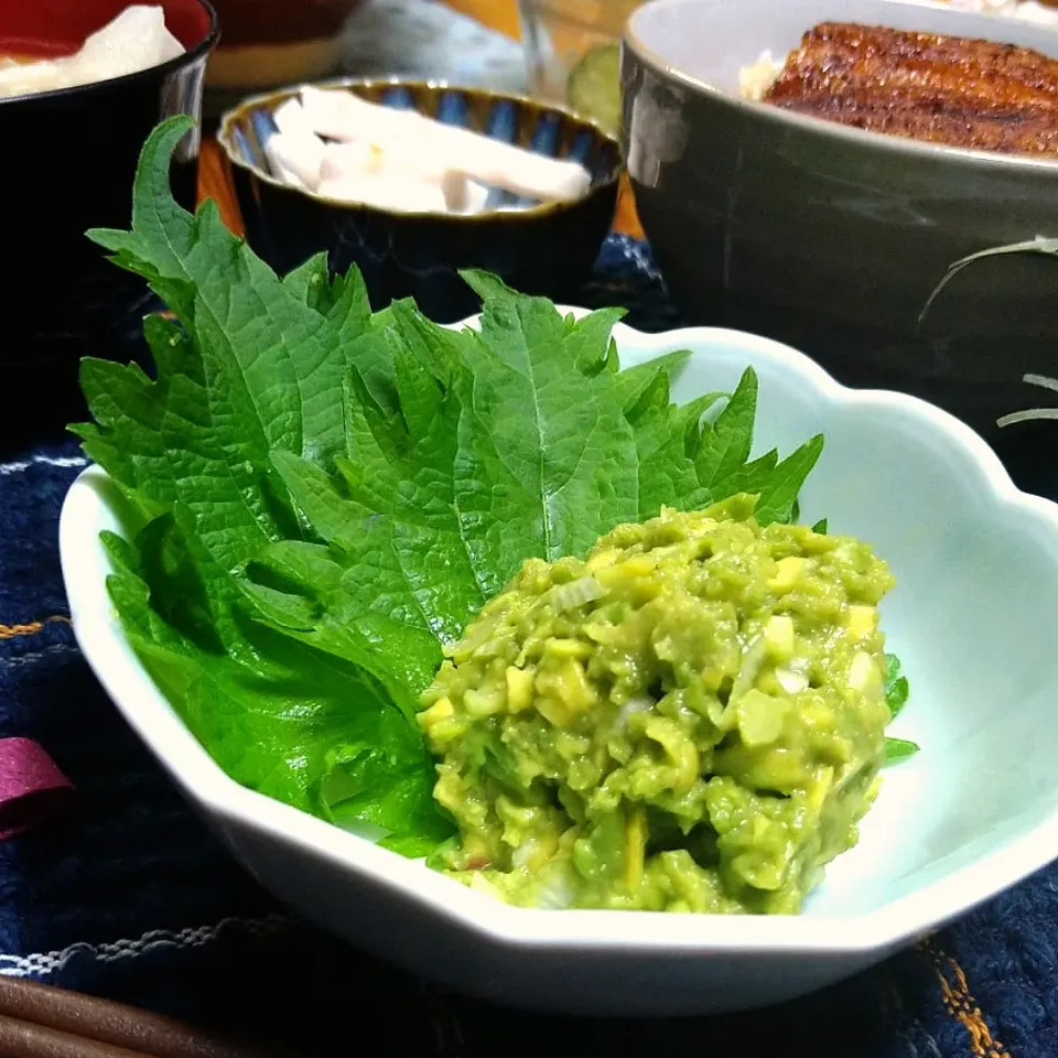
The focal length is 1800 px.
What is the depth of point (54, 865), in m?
0.296
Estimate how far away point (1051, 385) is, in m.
0.363
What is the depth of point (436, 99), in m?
0.464
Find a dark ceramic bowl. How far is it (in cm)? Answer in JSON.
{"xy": [434, 239], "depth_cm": 39.1}
